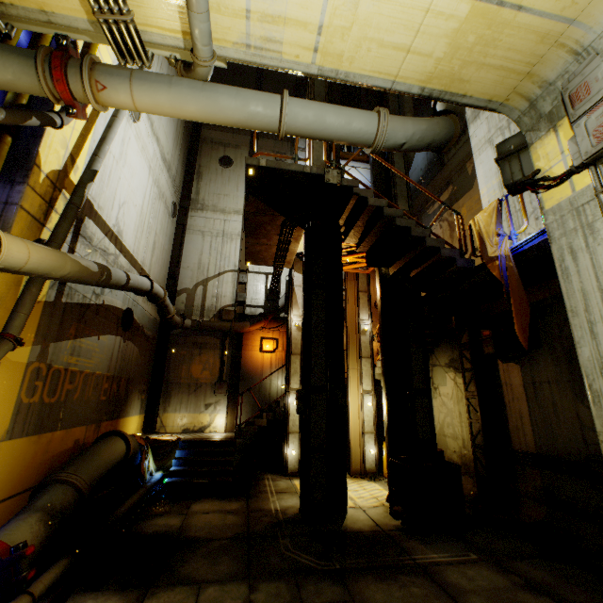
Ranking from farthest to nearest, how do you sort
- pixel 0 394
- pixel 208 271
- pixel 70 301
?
pixel 208 271, pixel 70 301, pixel 0 394

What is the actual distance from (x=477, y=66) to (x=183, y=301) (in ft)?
45.8

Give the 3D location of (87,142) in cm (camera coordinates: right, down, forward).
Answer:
(-521, -386, 732)

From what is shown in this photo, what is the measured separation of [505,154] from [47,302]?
8.97 m

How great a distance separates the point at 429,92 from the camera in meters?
4.45

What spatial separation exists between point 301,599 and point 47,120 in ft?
29.1

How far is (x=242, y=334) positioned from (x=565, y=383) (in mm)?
11877

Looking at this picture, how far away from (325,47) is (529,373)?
28.8 feet

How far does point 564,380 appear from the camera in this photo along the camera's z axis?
7.11m

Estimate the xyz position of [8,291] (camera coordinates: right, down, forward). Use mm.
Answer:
(-5143, -174, 5301)

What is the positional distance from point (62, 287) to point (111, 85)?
15.7ft

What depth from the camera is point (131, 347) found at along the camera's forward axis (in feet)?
36.1

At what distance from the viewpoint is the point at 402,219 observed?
7625 millimetres

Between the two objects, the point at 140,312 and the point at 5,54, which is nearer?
the point at 5,54

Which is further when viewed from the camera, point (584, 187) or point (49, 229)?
point (49, 229)

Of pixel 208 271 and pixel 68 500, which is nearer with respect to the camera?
pixel 68 500

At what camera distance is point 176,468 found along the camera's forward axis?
9.89 metres

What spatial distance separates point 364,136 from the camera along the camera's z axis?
4.54 metres

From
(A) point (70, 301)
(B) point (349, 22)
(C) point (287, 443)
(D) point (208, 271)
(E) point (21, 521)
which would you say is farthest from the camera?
(D) point (208, 271)

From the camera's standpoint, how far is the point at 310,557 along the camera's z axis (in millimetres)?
5586

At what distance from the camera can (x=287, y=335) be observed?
12.7 meters

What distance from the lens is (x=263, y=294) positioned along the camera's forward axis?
51.6 feet

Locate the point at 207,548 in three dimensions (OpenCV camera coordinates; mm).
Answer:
(-1806, 4765, 5809)
